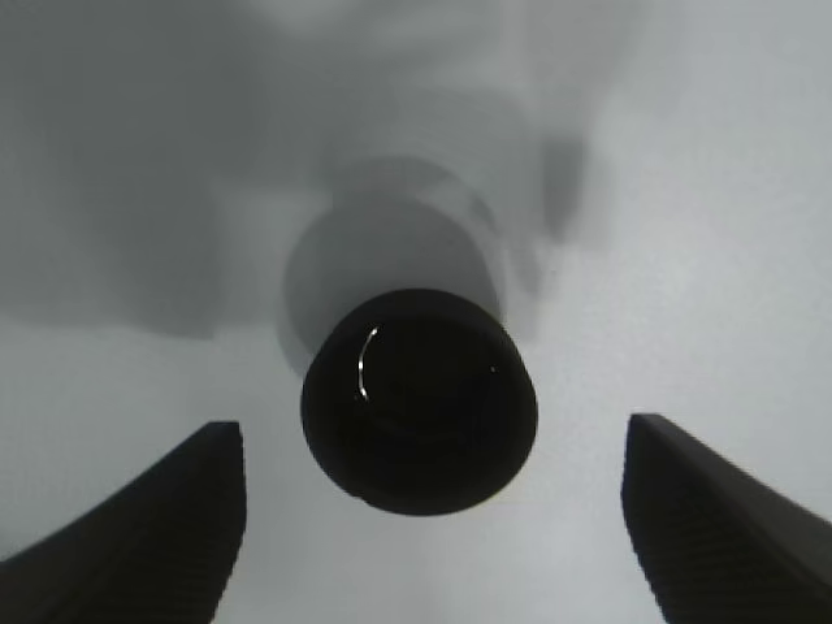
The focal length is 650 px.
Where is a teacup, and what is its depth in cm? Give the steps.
Location: (419, 397)
Edge pixels: (365, 303), (467, 507)
Apparent span = √((467 - 365)² + (507 - 303)²) = 228 px
True span ≈ 5.7 cm
Depth = focal length × true span / apparent span = 650 × 5.7 / 228 = 16.2 cm
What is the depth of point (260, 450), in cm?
10.2
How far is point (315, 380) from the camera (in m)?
0.16
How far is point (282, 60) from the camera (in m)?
0.15
